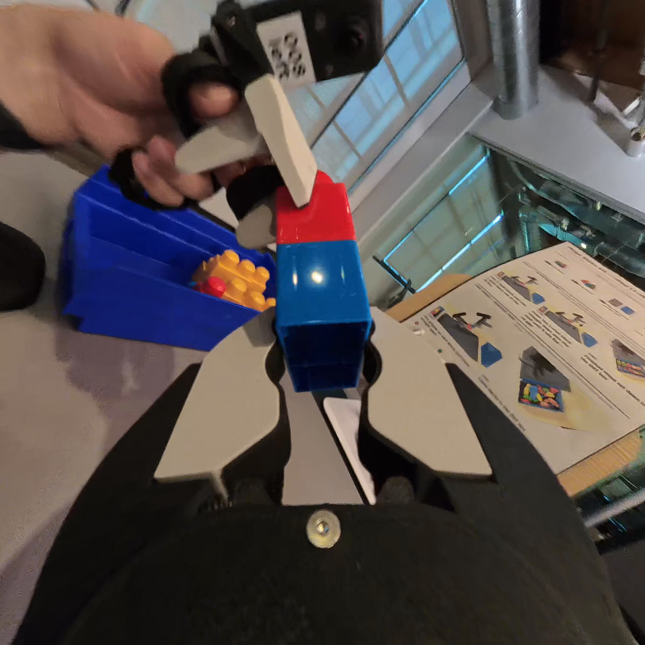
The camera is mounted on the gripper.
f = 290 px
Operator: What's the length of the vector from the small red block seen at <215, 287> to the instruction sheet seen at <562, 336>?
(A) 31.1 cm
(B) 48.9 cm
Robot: B
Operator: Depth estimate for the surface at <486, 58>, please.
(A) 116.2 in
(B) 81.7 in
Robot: A
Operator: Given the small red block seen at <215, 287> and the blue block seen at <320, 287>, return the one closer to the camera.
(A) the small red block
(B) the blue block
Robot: B
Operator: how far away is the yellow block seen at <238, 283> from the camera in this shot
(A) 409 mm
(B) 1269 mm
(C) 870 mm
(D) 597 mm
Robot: A
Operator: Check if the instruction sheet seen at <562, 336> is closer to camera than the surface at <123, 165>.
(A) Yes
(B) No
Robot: B
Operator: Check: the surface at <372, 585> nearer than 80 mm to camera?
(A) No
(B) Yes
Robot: B
